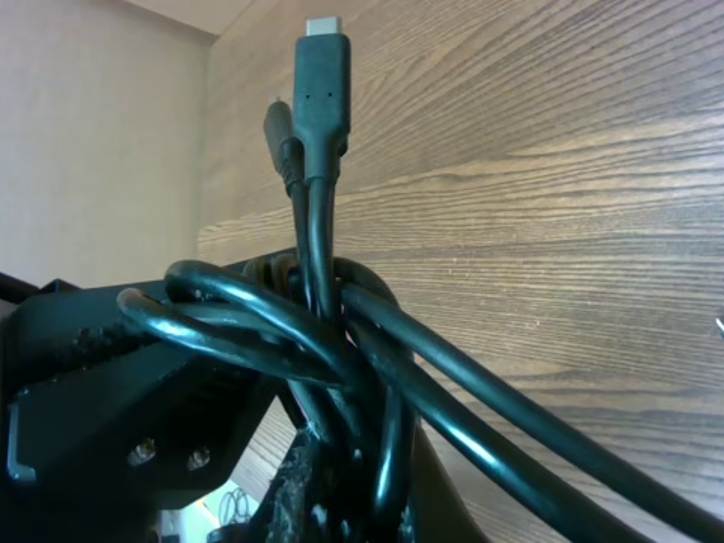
**Assess if the surface at [411, 159] is at a larger distance from the camera than the surface at [26, 472].**
Yep

**Please tell me the depth of the surface at [172, 459] as seen from the camera. Report lengths in centimeters.**
13.4 centimeters

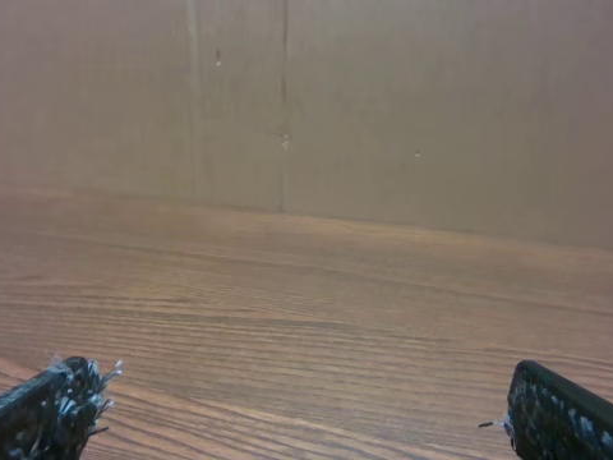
**Assess if the surface at [15, 161] is at a larger distance from the camera than the surface at [263, 414].**
Yep

**Please tell me the depth of the surface at [221, 81] as seen from the camera. Report lengths in centimeters.**
60.3 centimeters

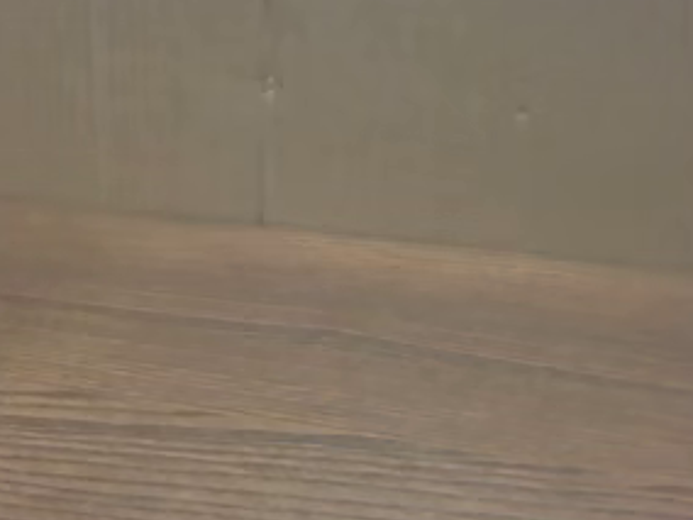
**Assess if the surface at [686, 313] is at a larger distance from the camera than the surface at [198, 225].**
Nope

**Please tell me the depth of the surface at [664, 32] as seen from the camera. Report lengths in centimeters.**
55.1 centimeters

